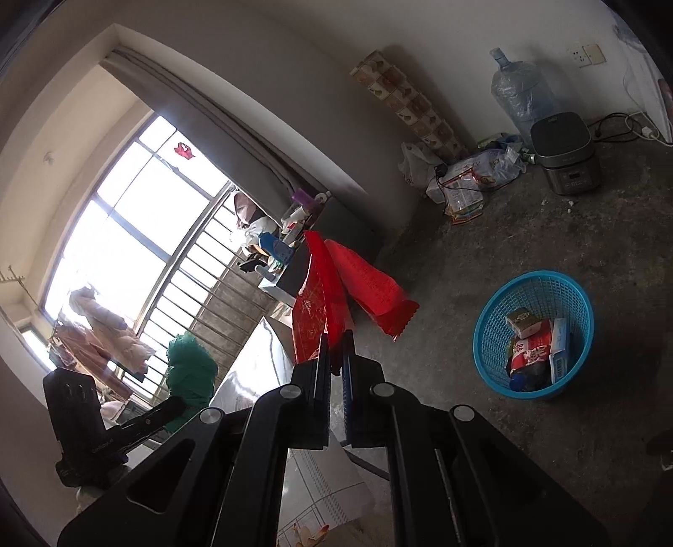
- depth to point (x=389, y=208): 132.8 cm
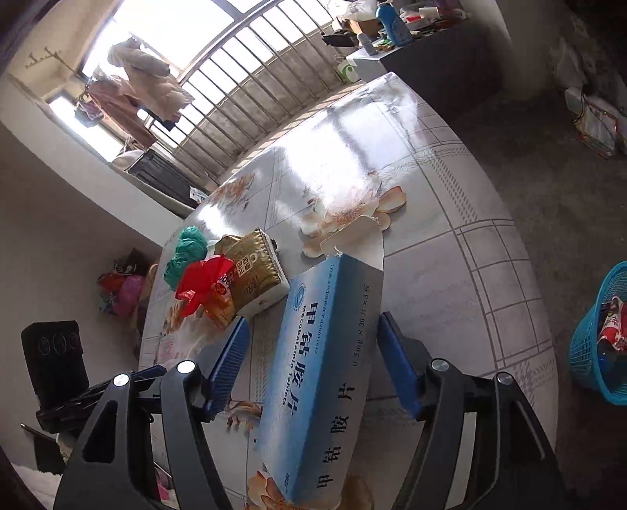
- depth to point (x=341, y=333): 10.0 cm
